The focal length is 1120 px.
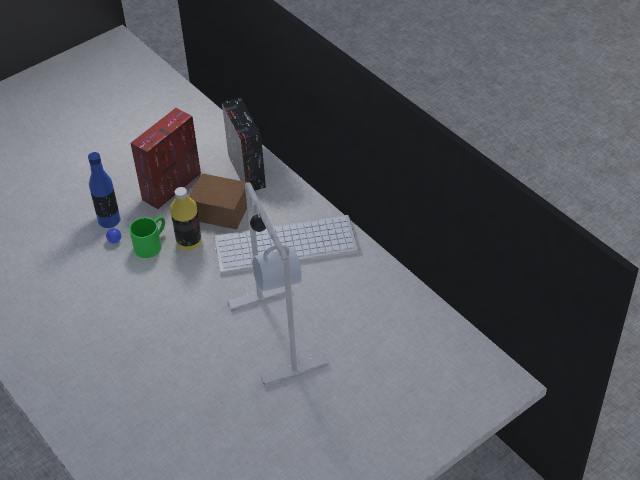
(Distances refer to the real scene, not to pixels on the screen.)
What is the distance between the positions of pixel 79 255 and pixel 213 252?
0.347 meters

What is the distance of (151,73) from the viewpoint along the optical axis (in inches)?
134.26

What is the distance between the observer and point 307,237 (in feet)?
9.542

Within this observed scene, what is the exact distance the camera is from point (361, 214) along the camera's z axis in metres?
3.394

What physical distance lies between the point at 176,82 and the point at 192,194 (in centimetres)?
57.0

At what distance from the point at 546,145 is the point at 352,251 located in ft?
5.358

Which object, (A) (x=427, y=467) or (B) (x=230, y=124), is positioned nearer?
(A) (x=427, y=467)

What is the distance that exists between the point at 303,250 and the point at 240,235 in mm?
174

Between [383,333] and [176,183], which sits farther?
[176,183]

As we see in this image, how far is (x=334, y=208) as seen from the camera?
299.6 cm

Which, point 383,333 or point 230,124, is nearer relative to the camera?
point 383,333

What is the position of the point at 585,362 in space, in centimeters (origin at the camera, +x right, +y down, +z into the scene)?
(66.4, 30.6, 281.1)

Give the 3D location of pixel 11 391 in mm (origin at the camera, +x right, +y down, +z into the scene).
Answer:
(-719, 353, 2621)

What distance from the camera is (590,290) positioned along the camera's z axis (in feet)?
8.681

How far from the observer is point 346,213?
3.471 meters

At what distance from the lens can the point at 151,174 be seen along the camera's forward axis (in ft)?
9.576

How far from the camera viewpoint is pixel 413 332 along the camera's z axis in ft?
8.872
